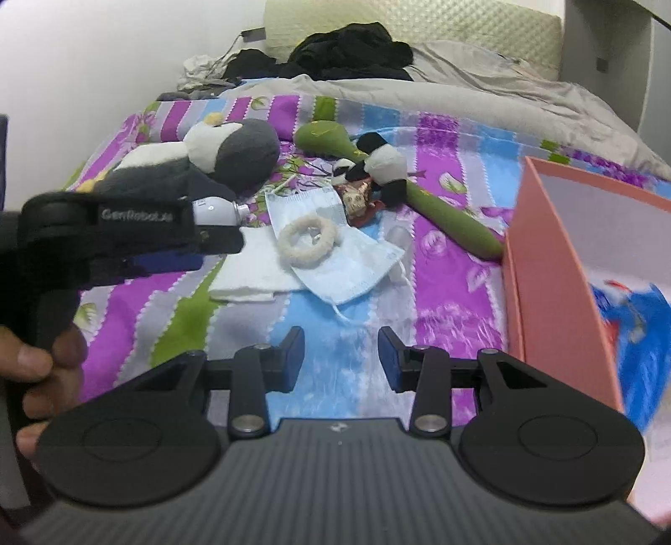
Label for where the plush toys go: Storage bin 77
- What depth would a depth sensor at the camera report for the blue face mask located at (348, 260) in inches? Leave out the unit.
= 12.4
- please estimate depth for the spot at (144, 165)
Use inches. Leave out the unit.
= 13.8
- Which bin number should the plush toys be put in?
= The plush toys should go in storage bin 77.
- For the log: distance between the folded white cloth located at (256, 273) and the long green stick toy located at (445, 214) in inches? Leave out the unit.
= 8.9
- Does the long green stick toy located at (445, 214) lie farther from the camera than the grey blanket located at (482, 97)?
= no
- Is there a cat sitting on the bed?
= No, there isn't.
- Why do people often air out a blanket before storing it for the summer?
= Airing it out gets rid of moisture so it doesn't turn musty or mouldy.
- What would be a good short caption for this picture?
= Gripper facing a cluttered bed
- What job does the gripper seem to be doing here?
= Tidying up items on a bed
